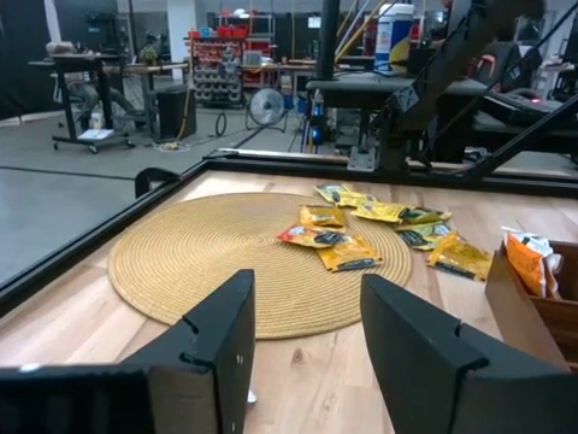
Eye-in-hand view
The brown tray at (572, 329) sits 31.3 centimetres from the camera.
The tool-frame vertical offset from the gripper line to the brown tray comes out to 13.5 centimetres down.
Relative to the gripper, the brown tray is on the right.
